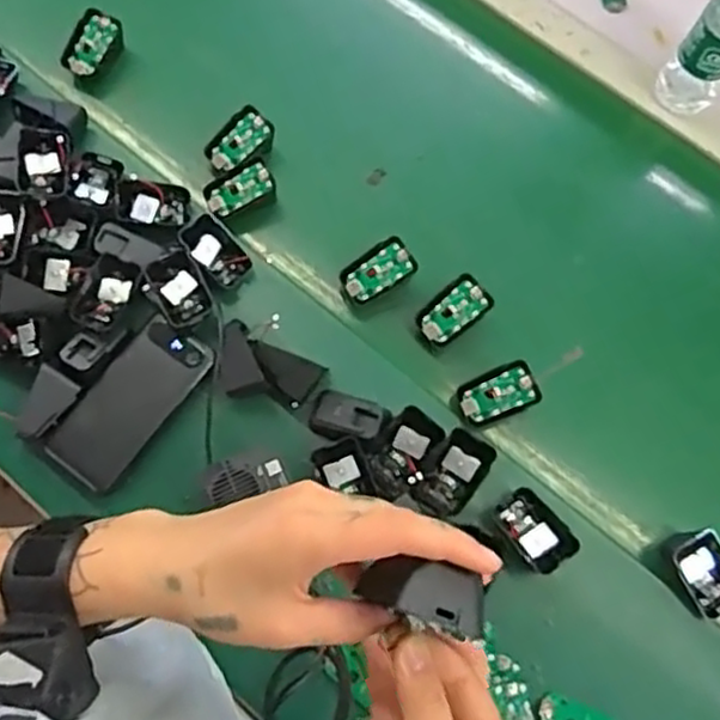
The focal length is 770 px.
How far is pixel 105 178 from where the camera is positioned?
737 mm

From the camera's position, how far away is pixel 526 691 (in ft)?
2.136

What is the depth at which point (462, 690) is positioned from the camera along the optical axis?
14.51 inches

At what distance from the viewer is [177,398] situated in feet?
2.240

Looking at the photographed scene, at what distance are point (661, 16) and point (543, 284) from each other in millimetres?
386

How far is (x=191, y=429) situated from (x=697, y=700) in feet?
1.578

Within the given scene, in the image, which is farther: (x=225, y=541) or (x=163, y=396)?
(x=163, y=396)

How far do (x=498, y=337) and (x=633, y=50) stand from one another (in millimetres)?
391

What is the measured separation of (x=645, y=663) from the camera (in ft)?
2.200

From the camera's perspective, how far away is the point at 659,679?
0.669 m

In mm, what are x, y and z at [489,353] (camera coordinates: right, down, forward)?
(121, -8, 730)

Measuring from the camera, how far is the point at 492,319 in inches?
28.98

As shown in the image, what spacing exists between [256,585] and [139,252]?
0.450 metres

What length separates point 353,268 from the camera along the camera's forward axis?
73.4cm

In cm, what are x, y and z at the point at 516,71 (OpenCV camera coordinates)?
(18.2, -33.9, 88.4)

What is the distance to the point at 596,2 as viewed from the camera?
0.878m

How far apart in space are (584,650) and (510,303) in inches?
12.11

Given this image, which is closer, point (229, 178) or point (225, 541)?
point (225, 541)

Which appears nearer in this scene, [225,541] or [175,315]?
[225,541]

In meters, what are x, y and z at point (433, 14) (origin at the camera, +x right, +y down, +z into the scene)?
(0.085, -0.403, 0.875)
